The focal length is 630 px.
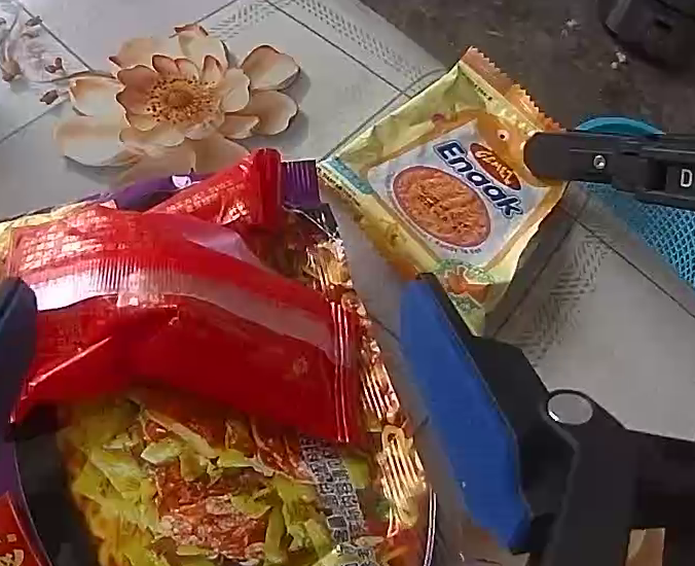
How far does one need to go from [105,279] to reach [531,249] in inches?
6.94

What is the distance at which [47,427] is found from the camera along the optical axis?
0.457 ft

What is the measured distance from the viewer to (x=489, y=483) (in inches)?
3.38

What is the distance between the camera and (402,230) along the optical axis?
23.8 cm

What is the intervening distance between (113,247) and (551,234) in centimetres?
18.5

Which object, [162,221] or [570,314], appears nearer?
[162,221]

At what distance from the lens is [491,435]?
87mm

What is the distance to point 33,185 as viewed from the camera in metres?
0.23

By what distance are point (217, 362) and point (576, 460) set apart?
9.1cm

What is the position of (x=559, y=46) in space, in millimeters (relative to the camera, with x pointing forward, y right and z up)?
(1087, 414, 414)

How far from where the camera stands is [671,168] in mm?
187

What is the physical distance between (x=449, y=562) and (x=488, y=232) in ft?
0.46

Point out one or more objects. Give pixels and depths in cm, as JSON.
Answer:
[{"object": "crumpled red wrapper", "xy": [187, 308], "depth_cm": 14.4}, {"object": "purple instant-noodle bag", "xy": [248, 544], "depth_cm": 13.5}]

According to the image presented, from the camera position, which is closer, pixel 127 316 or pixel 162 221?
pixel 127 316

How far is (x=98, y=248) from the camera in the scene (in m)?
0.15

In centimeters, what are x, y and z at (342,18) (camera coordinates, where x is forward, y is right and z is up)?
(31.3, 0.0, 13.8)

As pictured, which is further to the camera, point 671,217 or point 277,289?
point 671,217

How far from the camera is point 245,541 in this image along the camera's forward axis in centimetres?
13.5
